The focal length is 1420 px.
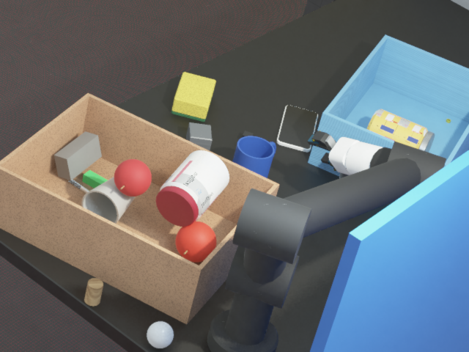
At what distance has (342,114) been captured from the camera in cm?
288.5

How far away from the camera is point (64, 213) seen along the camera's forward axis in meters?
2.357

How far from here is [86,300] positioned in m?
2.332

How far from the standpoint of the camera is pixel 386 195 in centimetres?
231.7

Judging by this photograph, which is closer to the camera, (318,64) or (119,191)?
(119,191)

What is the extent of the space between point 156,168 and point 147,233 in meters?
0.154

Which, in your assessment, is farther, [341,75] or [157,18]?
[157,18]

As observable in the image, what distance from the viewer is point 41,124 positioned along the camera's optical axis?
4226 mm

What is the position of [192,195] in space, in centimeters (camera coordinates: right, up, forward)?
(-7.1, -3.3, 240.9)

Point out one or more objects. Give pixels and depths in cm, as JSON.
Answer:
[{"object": "cup", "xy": [107, 201], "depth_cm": 253.4}, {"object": "sponge", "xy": [193, 97], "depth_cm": 282.7}]

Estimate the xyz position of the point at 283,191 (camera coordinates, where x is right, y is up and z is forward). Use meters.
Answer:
(0.093, -0.030, 2.700)

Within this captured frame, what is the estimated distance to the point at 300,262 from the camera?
8.337 ft

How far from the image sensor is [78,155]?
2.565 metres

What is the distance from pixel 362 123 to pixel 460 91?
0.763 feet

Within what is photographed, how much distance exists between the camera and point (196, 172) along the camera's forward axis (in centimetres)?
243.5

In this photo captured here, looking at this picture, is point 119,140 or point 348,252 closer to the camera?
point 348,252

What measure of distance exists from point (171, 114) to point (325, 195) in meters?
0.722

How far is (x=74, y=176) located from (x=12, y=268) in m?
1.178
